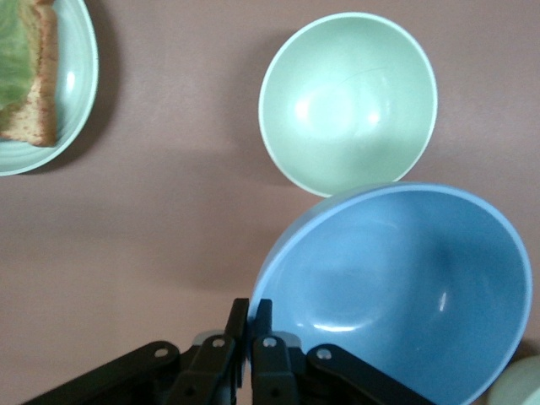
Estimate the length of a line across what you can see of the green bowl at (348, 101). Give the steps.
True size ≈ 13.5 cm
Edge pixels: (259, 121), (435, 81)
Apparent size = sqrt((435 - 259)^2 + (121 - 81)^2) = 180 px
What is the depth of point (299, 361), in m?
0.114
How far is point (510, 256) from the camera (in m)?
0.146
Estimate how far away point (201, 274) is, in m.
0.332
